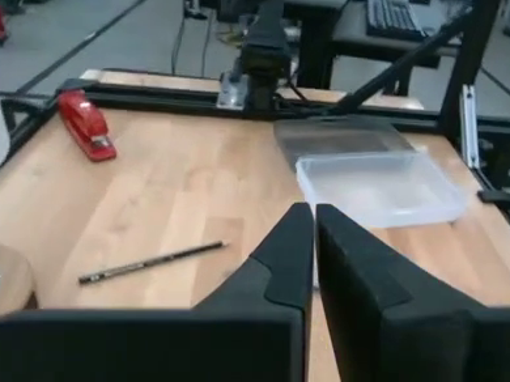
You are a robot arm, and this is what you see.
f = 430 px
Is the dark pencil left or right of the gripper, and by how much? 20.0 centimeters left or so.
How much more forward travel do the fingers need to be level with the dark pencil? Around 26.9 centimeters forward.
